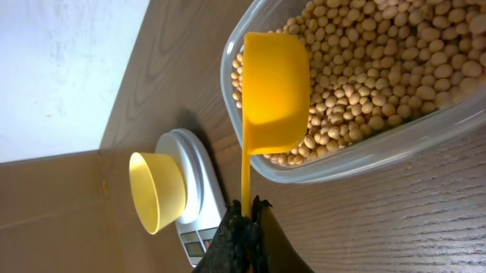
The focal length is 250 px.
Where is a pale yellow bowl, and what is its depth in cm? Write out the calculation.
Location: (157, 185)
Edges: (153, 154), (163, 227)
Size in the image = √((163 − 153)² + (227 − 154)²) = 74 px
Real size ≈ 9.8 cm
Depth = focal length × real size / size in the image = 250 × 9.8 / 74 = 33.1 cm
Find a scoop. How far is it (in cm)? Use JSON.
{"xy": [276, 84], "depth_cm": 10.4}
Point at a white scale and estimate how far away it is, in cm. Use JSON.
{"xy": [179, 144], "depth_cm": 34.5}
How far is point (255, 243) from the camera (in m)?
0.070
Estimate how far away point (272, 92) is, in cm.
10.3
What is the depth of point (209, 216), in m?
0.335
